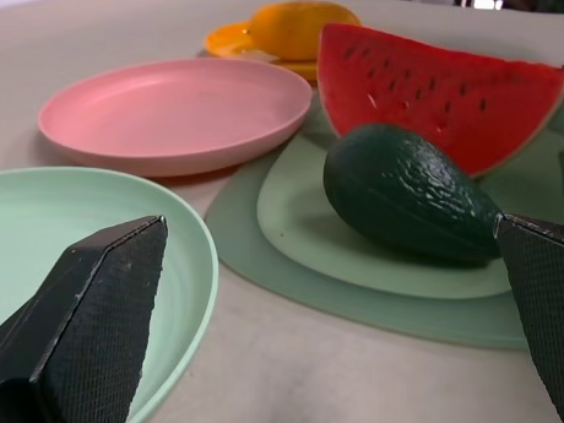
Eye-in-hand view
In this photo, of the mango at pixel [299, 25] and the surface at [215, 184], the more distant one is the mango at pixel [299, 25].
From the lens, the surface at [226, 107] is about 0.374 m away.
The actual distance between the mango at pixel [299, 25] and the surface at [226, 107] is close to 0.138 m.
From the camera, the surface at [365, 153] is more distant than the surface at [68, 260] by 0.139 m.
